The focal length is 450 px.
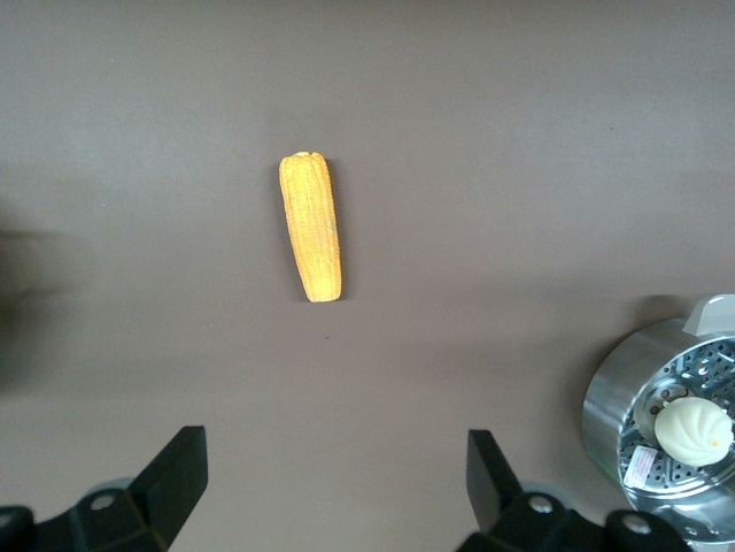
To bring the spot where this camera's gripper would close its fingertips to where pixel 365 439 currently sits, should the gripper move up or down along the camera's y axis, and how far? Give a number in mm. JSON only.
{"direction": "down", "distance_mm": 137}

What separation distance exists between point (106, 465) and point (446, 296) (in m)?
0.46

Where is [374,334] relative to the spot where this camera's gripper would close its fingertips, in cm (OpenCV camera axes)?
(1.6, 0.5, 35.3)

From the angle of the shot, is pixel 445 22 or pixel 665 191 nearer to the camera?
pixel 445 22

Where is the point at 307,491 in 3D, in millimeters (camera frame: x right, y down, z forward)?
(-78, 264, 547)

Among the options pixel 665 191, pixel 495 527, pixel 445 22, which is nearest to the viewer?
pixel 495 527

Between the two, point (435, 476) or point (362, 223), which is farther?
point (435, 476)

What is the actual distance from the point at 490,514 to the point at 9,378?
59.6 cm

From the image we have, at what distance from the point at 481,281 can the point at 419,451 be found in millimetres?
222

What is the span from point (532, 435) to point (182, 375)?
42.9cm

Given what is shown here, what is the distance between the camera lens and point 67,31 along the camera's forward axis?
1.473 feet

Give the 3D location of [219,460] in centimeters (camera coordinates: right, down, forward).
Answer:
(-18.3, 22.1, 53.6)

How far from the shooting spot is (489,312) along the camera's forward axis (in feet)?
1.70

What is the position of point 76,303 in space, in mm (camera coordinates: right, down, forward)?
(-331, 28, 496)

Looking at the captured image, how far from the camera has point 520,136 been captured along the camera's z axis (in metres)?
0.48

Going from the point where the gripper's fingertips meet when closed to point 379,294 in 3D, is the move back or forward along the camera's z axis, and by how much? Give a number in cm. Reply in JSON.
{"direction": "forward", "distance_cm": 34.5}

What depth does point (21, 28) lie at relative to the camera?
0.45 metres

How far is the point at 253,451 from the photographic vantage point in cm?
53.5

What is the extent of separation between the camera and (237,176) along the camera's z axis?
480mm

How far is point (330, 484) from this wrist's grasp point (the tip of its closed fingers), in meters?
0.43

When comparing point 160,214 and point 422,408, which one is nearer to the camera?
point 160,214

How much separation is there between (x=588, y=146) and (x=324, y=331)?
1.185 feet

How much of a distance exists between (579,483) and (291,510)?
0.37 m

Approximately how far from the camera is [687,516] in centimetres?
55.7

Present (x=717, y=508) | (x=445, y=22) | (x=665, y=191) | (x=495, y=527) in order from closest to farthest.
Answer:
(x=495, y=527) → (x=445, y=22) → (x=665, y=191) → (x=717, y=508)

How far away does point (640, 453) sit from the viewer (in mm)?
556

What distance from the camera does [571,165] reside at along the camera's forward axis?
0.49 meters
